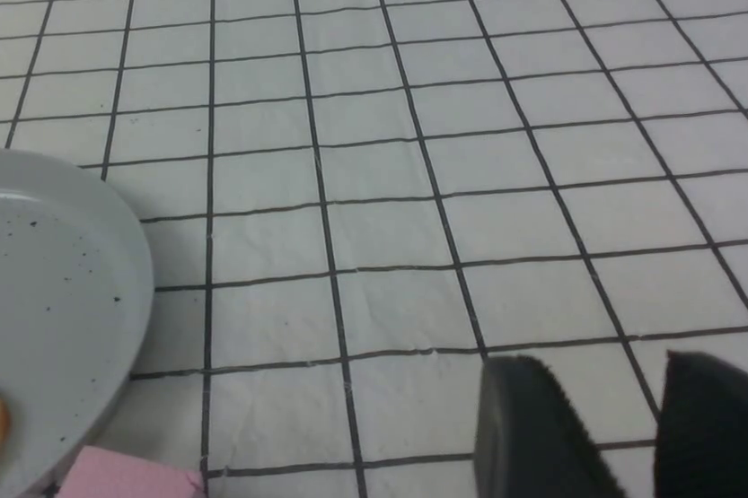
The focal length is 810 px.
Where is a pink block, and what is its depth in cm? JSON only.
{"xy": [124, 493], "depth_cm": 21.1}
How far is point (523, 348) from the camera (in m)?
0.276
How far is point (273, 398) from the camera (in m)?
0.268
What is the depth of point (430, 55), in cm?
41.1
